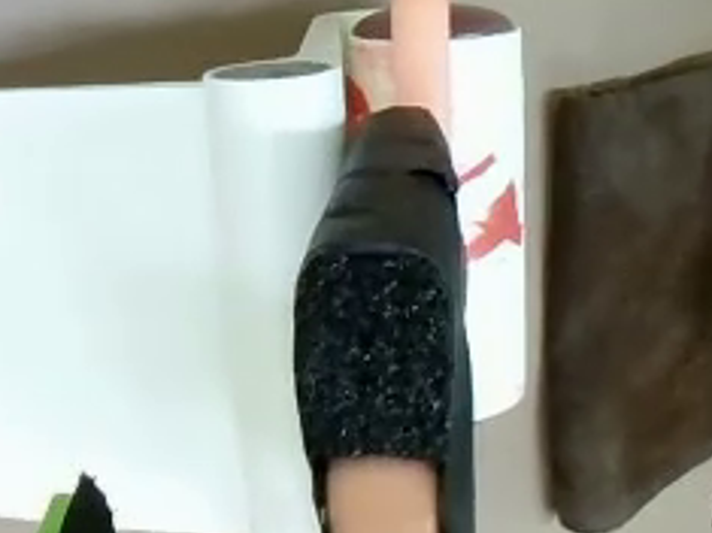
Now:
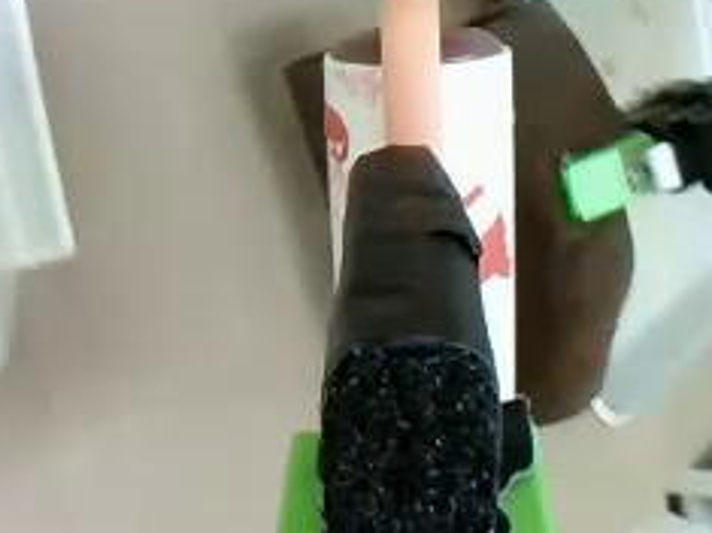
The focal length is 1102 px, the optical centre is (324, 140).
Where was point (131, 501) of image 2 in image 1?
out of view
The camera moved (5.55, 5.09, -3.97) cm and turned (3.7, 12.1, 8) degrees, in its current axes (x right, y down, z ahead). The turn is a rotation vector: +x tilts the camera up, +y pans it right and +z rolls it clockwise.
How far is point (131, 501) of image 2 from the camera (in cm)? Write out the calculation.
Same point in image 1: out of view, so can't triangulate
Depth by eye ≈ 38.5 cm
